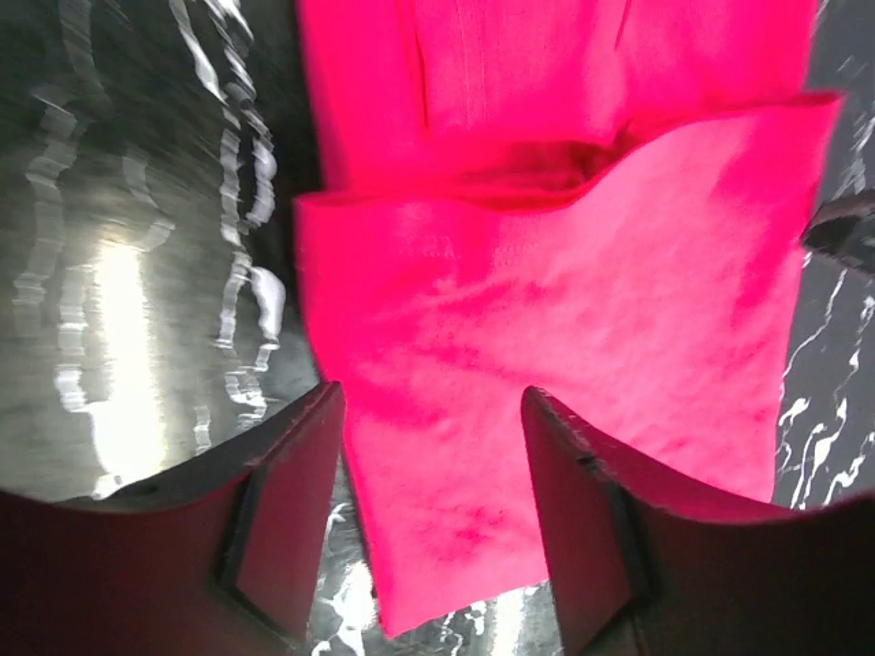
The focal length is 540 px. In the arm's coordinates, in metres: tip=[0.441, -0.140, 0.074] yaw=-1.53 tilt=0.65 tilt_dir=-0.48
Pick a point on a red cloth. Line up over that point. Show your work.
Red cloth: at (566, 205)
Going straight down, the gripper lands at: (384, 345)
Offset right in the image ≈ 0.060 m
Offset up in the image ≈ 0.050 m
Image right, in the arm's axes = (cos(yaw), sin(yaw)) = (cos(-1.53), sin(-1.53)) = (0.041, -0.999)
Image up, in the arm's axes = (-sin(yaw), cos(yaw)) = (0.999, 0.041)
Move = offset right × image right + offset up × image up = 0.060 × (0.041, -0.999) + 0.050 × (0.999, 0.041) = (0.052, -0.058) m
New position = tip + move = (0.441, -0.140) + (0.052, -0.058) = (0.493, -0.198) m
Distance to move = √(0.052² + (-0.058)²) = 0.078 m
Already lined up (within 0.02 m)? 0.078 ≥ 0.02, so no
